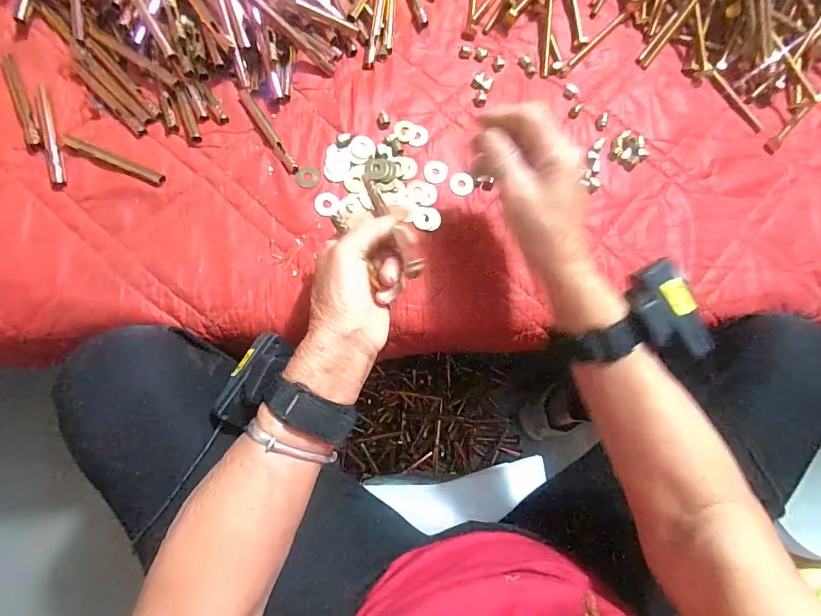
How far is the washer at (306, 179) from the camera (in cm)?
37.7
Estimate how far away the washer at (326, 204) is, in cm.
37.8
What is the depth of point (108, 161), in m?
0.350
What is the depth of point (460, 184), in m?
0.392
